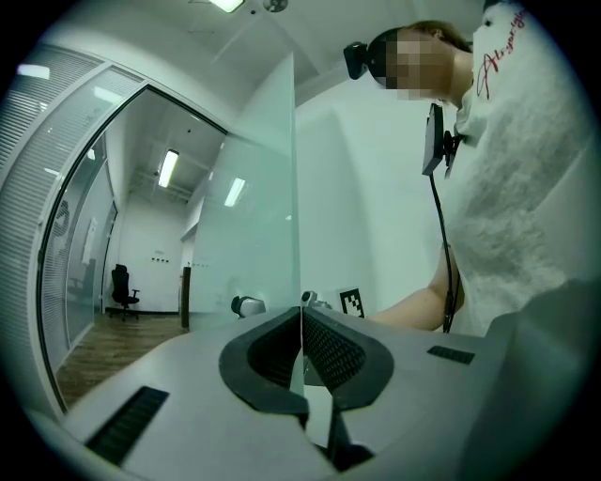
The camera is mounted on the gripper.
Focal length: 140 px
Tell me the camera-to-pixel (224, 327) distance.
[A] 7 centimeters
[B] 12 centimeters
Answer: [A]
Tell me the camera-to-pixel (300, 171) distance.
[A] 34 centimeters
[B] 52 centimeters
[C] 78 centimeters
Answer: [C]
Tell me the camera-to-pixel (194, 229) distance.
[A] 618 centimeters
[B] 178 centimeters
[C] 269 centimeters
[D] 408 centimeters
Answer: [C]
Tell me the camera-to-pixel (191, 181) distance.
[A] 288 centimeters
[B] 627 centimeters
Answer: [A]
